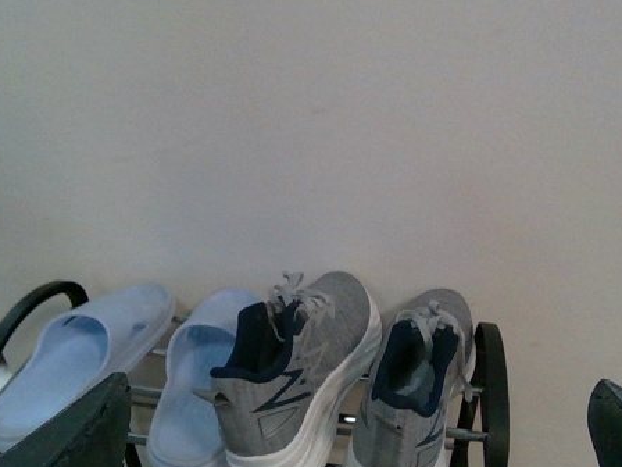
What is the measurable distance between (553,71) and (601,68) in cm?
4.1

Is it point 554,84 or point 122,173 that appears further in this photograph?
point 122,173

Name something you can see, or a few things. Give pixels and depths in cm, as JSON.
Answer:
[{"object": "sneakers", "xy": [289, 377], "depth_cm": 44.8}]

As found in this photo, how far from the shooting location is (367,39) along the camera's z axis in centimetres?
52.5

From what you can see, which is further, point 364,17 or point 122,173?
point 122,173

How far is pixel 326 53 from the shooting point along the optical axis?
537 mm

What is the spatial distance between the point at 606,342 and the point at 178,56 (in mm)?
554

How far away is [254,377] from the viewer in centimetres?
43.4

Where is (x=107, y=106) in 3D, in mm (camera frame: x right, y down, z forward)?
(-220, -137, 607)

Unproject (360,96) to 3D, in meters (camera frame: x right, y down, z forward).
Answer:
(0.048, -0.133, 0.550)

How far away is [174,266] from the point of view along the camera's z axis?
2.206 ft

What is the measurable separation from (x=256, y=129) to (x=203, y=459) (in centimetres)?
32.7

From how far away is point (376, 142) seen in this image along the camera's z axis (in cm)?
56.5

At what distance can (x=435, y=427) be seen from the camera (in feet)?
1.424

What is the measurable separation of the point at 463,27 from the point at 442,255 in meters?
0.227

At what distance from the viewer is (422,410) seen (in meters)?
0.424

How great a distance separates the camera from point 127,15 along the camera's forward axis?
55.8 centimetres
